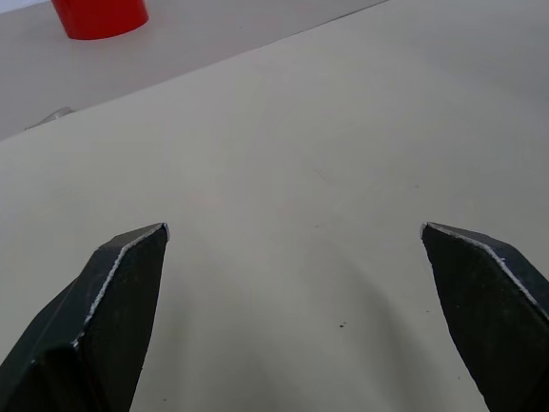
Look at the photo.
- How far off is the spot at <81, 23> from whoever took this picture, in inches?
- approximately 15.9 in
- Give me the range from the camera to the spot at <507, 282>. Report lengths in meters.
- approximately 0.069 m
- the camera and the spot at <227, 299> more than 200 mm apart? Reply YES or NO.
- NO
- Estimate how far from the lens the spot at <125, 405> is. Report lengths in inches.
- approximately 2.7 in
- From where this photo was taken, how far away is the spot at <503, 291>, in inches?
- approximately 2.7 in
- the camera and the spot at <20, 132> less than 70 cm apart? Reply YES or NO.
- YES
